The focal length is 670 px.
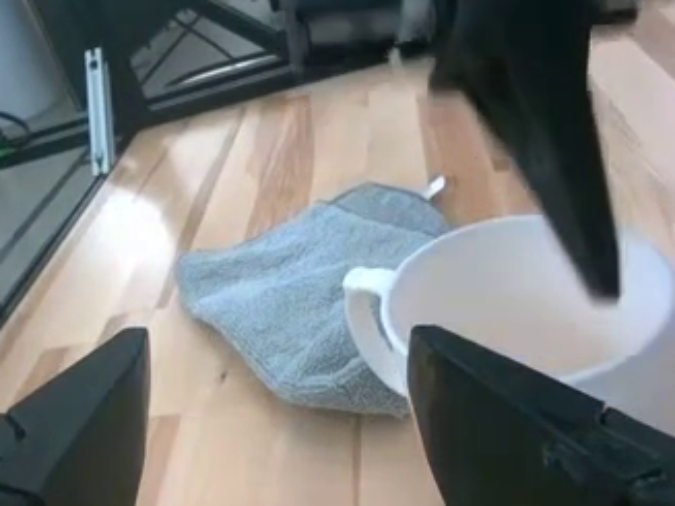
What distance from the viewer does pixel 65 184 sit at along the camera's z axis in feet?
2.270

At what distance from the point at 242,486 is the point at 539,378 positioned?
238mm

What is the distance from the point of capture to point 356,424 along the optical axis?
0.317 m

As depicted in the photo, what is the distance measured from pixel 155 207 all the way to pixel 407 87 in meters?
0.262

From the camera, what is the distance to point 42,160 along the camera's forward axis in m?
0.805

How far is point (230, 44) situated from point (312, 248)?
45.5 centimetres

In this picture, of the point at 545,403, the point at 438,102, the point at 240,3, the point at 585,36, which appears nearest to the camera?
the point at 545,403

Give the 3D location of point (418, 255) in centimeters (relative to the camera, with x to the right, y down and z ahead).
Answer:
(2.7, 0.1, 24.8)

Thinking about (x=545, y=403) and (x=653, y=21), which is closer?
(x=545, y=403)

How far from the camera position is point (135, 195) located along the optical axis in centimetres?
61.6

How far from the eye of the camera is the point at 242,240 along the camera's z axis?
0.489 m

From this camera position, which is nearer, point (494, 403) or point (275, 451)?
point (494, 403)

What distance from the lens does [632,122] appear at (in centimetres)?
48.8

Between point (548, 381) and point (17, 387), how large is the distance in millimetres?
396

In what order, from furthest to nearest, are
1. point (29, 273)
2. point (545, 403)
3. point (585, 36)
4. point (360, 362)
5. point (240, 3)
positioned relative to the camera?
1. point (240, 3)
2. point (29, 273)
3. point (360, 362)
4. point (585, 36)
5. point (545, 403)

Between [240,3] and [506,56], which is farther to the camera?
[240,3]

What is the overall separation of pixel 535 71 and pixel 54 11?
0.675 metres

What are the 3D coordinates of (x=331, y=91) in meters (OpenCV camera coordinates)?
(-0.008, -0.166, 0.699)

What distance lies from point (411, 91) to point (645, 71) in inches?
7.28

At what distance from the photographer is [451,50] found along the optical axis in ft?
0.616

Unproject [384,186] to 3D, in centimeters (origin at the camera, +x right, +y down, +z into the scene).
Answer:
(3.1, -4.6, 47.6)

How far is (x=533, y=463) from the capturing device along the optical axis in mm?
77

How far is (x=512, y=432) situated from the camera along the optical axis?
0.263ft
